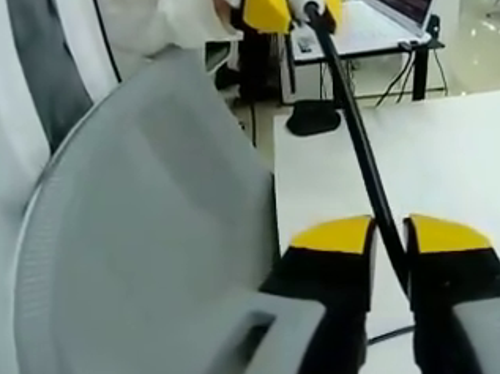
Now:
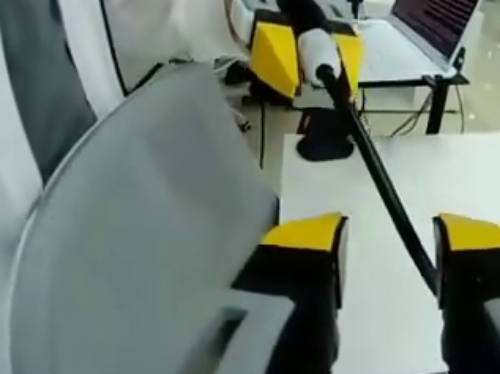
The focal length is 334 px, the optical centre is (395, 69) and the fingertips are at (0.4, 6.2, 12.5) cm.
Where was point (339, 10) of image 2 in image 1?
out of view
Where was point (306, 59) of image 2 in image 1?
[294, 2]
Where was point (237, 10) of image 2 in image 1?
out of view
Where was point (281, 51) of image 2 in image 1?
out of view
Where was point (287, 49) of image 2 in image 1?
out of view
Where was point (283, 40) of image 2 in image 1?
out of view
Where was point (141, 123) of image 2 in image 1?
[137, 105]
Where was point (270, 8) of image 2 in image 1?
out of view
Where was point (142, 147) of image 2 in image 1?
[139, 127]
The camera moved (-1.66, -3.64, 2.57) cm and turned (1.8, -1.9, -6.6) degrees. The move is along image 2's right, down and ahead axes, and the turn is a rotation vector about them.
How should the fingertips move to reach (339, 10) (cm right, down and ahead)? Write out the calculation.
Match in image 1: out of view, so can't triangulate
Depth ≈ 23.7 cm
Right of the camera ≈ -4.1 cm
Down from the camera ≈ -4.3 cm
Offset = (right, down, depth) - fingertips = (-4.1, -4.3, 23.7) - (0.4, 6.2, 12.5) = (-4.5, -10.5, 11.2) cm
Would closing now pinch that exact spot? no
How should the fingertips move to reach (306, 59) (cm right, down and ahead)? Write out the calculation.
Match in image 1: (294, 2)
Lens distortion: too large to triangulate
Depth ≈ 16.0 cm
Right of the camera = (x - centre x) · depth / focal length = (306 - 395) · 16.0 / 334 = -4.3 cm
Down from the camera = (y - centre y) · depth / focal length = (59 - 69) · 16.0 / 334 = -0.5 cm
Offset = (right, down, depth) - fingertips = (-4.3, -0.5, 16.0) - (0.4, 6.2, 12.5) = (-4.7, -6.7, 3.5) cm
Would closing now pinch that exact spot? no
